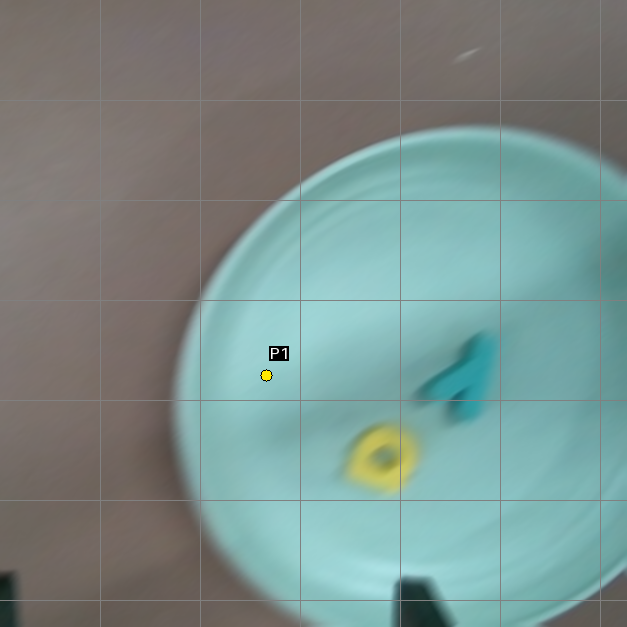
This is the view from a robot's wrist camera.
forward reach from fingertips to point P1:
9.2 centimetres
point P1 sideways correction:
right by 1.7 centimetres
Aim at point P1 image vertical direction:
up
